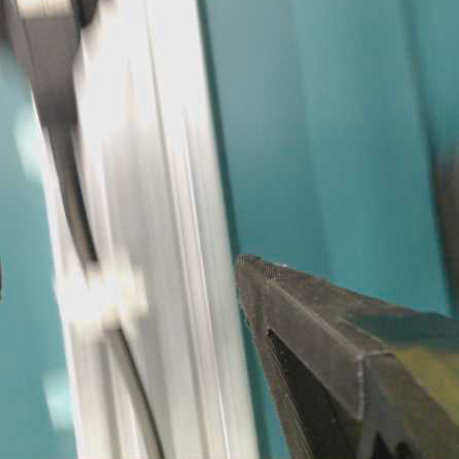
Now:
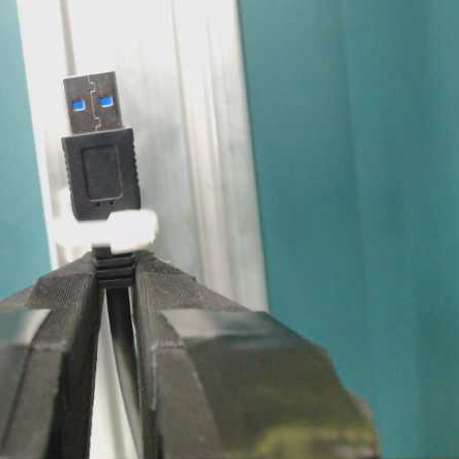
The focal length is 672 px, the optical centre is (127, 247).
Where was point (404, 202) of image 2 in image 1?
[331, 38]
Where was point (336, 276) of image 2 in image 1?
[276, 98]
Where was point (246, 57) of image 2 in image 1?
out of view
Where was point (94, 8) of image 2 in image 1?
out of view
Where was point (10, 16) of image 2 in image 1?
out of view
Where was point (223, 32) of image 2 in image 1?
out of view
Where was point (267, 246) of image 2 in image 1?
[215, 74]
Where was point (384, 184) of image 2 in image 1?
[312, 24]
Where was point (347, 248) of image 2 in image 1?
[284, 75]
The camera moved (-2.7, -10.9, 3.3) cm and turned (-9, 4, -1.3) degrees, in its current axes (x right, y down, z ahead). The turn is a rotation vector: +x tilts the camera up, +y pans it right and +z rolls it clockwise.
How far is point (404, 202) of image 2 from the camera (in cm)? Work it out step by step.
Same point in image 1: (331, 38)
Lens distortion: small
Corrected for the turn = (331, 38) rotated by (9, -4, 1.3) degrees = (298, -75)
Disparity in y = -75 − 202 = -277 px
Pixels from centre = -75 − 247 = -322 px
Depth = (focal length × move down − pixels from centre × move ahead) ÷ disparity = (672 × (-10.9) − (-322) × 3.3) ÷ (-277) = (-7324.8 − (-1062.6)) ÷ (-277) = -6262.2 ÷ (-277) = 22.6 cm
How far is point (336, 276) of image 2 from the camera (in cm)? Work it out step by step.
Same point in image 1: (276, 98)
Lens distortion: small
Corrected for the turn = (276, 98) rotated by (9, -4, 1.3) degrees = (238, -12)
Disparity in y = -12 − 276 = -288 px
Pixels from centre = -12 − 247 = -259 px
Depth = (focal length × move down − pixels from centre × move ahead) ÷ disparity = (672 × (-10.9) − (-259) × 3.3) ÷ (-288) = (-7324.8 − (-854.7)) ÷ (-288) = -6470.1 ÷ (-288) = 22.5 cm
